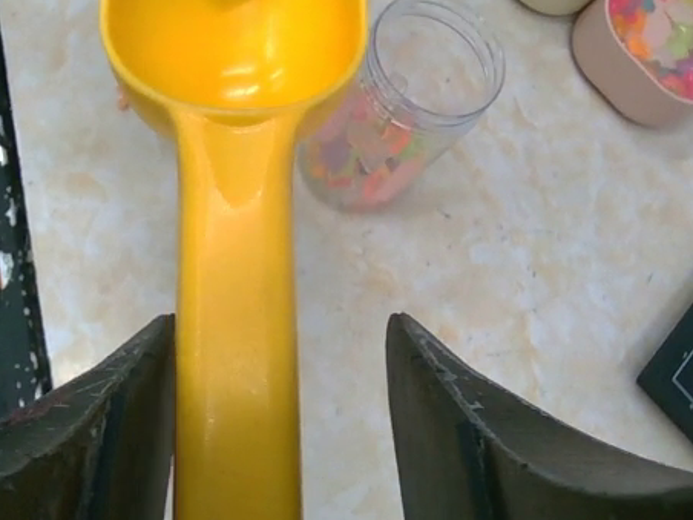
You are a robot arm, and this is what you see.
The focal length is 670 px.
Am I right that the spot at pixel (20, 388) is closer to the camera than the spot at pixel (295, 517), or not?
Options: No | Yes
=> No
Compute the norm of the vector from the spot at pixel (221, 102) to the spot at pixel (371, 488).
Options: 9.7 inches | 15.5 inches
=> 9.7 inches
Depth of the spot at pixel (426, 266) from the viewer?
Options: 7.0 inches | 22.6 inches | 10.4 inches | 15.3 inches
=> 15.3 inches
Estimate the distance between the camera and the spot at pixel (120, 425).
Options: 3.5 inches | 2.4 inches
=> 3.5 inches
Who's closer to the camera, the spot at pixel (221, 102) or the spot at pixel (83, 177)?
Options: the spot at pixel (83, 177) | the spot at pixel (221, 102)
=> the spot at pixel (221, 102)
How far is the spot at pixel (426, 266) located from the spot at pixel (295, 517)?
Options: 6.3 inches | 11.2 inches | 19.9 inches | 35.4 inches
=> 11.2 inches
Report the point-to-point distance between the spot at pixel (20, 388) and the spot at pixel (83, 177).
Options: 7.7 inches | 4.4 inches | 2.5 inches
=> 4.4 inches
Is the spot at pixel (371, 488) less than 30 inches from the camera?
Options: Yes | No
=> Yes
